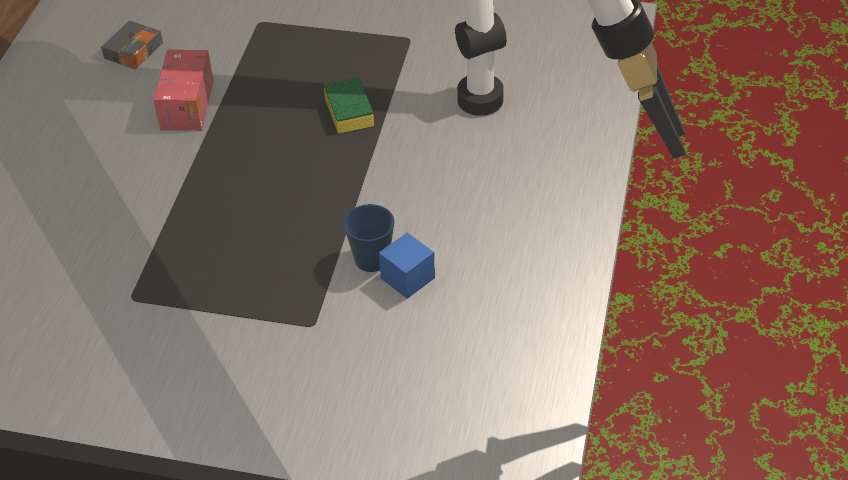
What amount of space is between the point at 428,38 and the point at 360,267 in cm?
56.0

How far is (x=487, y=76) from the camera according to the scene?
86.53 inches

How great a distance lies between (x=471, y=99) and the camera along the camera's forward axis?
87.33 inches

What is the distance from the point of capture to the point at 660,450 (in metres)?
2.53

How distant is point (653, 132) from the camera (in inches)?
123.35

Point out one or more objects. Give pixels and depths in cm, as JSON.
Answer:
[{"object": "box", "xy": [132, 44], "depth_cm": 234.9}]

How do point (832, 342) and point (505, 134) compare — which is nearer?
point (505, 134)

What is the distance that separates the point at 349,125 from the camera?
7.246 feet

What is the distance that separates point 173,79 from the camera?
2.22 metres

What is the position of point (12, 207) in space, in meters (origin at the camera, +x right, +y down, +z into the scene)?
(-0.654, -0.052, 2.122)

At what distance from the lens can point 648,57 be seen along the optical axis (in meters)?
1.57

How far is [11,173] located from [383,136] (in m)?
0.61

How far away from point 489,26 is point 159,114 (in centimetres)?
56.4

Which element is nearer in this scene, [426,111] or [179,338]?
[179,338]

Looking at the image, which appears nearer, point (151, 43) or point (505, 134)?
point (505, 134)

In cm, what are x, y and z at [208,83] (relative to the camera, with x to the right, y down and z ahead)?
(-36.8, -26.7, 227.9)

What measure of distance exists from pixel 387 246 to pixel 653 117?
0.52 meters

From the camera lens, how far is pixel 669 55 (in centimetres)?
332.3
